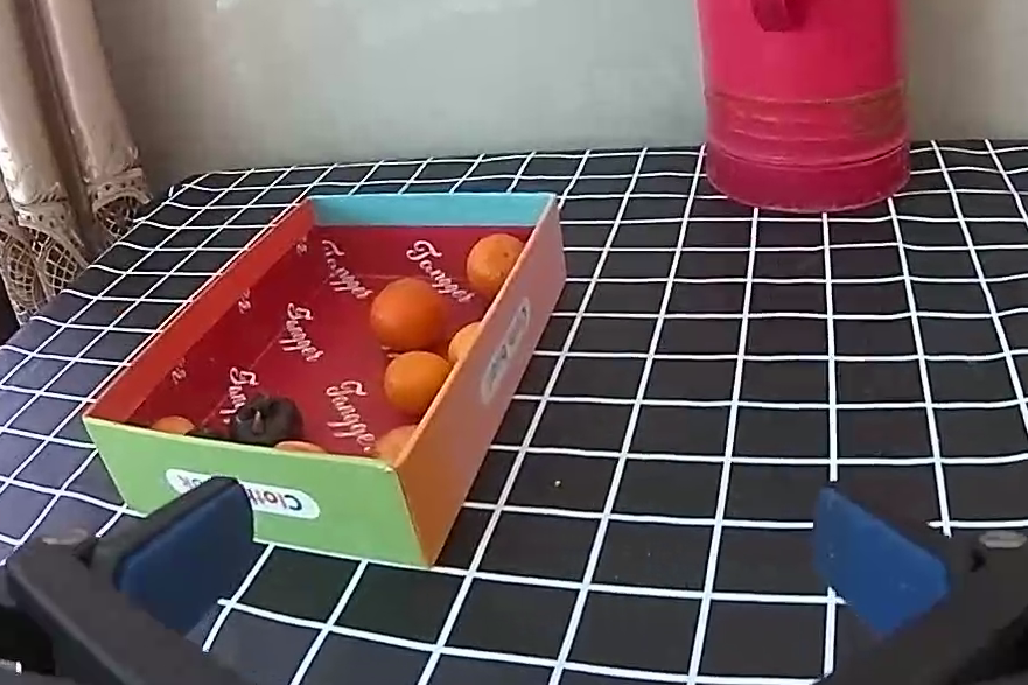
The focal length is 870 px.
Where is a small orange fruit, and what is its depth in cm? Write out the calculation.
Pixel: (404, 314)
Endpoints: (369, 315), (445, 315)
Apparent size = 445 - 369 = 76 px
True size ≈ 4.1 cm
Distance from the camera = focal length · true size / apparent size = 870 · 4.1 / 76 = 46.9 cm
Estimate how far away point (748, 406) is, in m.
0.392
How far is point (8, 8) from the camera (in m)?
0.658
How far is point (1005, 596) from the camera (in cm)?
7.2
